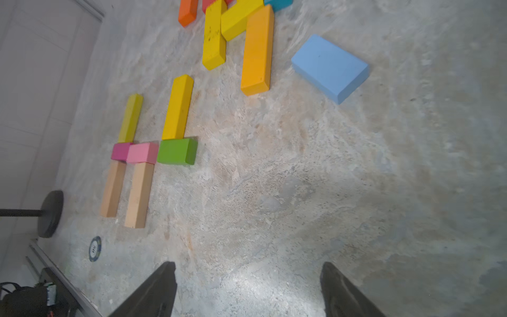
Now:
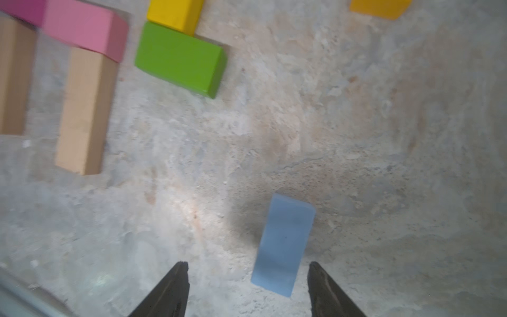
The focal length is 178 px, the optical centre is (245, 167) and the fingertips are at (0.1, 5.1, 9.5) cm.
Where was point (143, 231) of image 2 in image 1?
[163, 260]
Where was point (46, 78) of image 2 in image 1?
[127, 183]
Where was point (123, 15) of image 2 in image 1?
[156, 142]
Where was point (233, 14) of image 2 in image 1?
[198, 121]
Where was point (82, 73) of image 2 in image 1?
[138, 174]
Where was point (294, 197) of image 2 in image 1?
[241, 208]
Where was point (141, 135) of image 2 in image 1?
[163, 197]
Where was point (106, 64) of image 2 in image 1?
[147, 166]
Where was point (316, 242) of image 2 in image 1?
[261, 239]
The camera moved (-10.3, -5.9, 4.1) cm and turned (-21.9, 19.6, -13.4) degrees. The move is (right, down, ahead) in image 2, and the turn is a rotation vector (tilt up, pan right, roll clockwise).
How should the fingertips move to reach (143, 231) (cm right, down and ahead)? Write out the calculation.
In image 1: (163, 260)
Lens distortion: small
Without the rotation = (163, 260) rotated by (21.9, -19.6, 13.4) degrees = (71, 166)
Parallax in x = 71 − 143 = -72 px
Pixels from centre = 71 − 245 = -174 px
Depth = (focal length × move right − pixels from centre × move ahead) ÷ parallax = (178 × (-10.3) − (-174) × 4.1) ÷ (-72) = (-1833.4 − (-713.4)) ÷ (-72) = -1120 ÷ (-72) = 15.6 cm
Right of the camera ≈ -9.0 cm
Down from the camera ≈ 5.2 cm
Offset = (right, down, depth) − fingertips = (-9.0, 5.2, 15.6) − (0.1, 5.1, 9.5) = (-9.1, 0.1, 6.1) cm
Between the fingers? no
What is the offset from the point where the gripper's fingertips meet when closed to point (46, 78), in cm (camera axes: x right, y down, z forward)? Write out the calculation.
In image 1: (127, 183)
Lens distortion: small
Without the rotation = (127, 183) rotated by (21.9, -19.6, 13.4) degrees = (-3, 52)
Parallax in x = -3 − 46 = -49 px
Pixels from centre = -3 − 245 = -248 px
Depth = (focal length × move right − pixels from centre × move ahead) ÷ parallax = (178 × (-10.3) − (-248) × 4.1) ÷ (-49) = (-1833.4 − (-1016.8)) ÷ (-49) = -816.6 ÷ (-49) = 16.7 cm
Right of the camera ≈ -18.7 cm
Down from the camera ≈ -7.8 cm
Offset = (right, down, depth) − fingertips = (-18.7, -7.8, 16.7) − (0.1, 5.1, 9.5) = (-18.8, -12.9, 7.2) cm
Between the fingers? no
